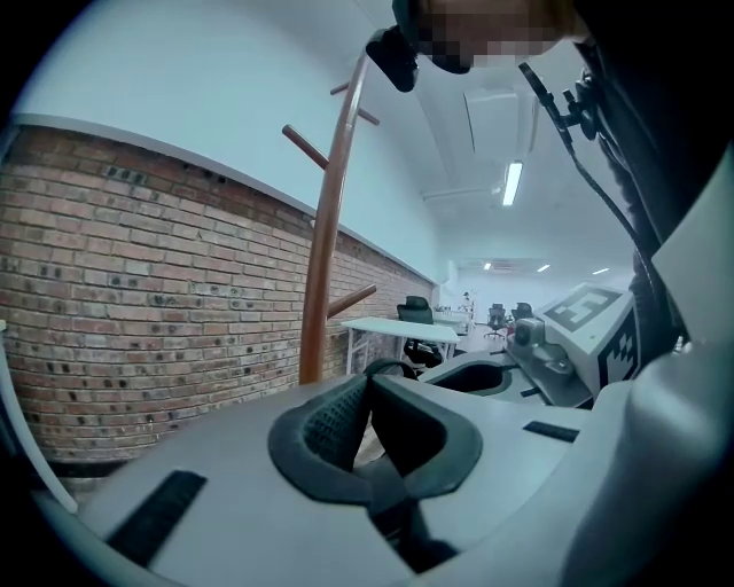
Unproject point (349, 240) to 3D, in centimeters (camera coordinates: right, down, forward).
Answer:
(-15.9, -43.5, 142.8)

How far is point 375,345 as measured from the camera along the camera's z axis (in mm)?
1855

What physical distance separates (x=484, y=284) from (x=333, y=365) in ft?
17.121

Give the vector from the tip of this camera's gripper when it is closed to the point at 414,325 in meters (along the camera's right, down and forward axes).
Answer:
(0.400, 0.242, 1.368)

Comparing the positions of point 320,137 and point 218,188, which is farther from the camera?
point 320,137

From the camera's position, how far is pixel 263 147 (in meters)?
0.614

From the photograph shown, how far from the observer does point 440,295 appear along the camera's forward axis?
13.799 feet

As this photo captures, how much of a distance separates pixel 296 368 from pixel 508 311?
572.6cm

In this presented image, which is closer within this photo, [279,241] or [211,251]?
[211,251]

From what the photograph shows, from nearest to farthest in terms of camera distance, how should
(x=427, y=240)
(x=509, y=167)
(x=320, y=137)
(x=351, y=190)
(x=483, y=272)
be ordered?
(x=320, y=137) < (x=351, y=190) < (x=509, y=167) < (x=427, y=240) < (x=483, y=272)

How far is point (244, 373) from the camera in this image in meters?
0.752

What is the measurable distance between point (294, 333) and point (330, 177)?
3.264ft

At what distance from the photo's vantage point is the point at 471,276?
494.2 centimetres

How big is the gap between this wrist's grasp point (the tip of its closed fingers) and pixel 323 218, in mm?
193

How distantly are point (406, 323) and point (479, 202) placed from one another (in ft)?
10.826

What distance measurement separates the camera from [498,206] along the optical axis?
2985 millimetres

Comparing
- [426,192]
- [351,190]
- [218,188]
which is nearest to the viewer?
[218,188]

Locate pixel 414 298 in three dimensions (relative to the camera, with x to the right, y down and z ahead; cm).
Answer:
(59.4, 9.2, 216.9)

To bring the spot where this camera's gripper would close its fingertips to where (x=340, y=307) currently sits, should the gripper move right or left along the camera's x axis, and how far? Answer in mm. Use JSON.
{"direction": "left", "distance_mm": 47}

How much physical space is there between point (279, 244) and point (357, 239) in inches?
26.51

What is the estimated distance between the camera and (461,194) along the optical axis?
2.534 m

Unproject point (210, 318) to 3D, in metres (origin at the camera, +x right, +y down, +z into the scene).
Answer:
(-0.711, 0.121, 0.621)

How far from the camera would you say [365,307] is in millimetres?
1687

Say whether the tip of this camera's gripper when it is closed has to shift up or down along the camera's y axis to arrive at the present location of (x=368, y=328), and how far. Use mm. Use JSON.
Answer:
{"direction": "down", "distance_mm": 197}

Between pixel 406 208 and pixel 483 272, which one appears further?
pixel 483 272

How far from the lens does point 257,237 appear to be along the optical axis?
2.610ft

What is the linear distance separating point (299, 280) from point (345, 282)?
1.473 ft
